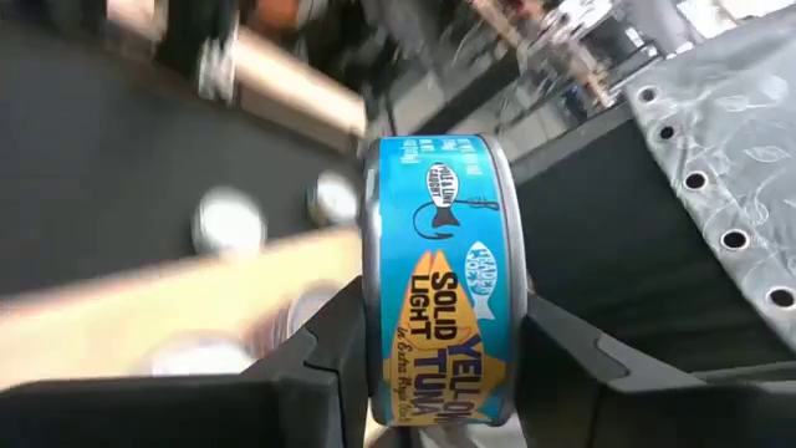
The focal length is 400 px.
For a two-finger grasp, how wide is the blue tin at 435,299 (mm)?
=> 34 millimetres.
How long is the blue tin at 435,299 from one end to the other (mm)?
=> 68 millimetres.
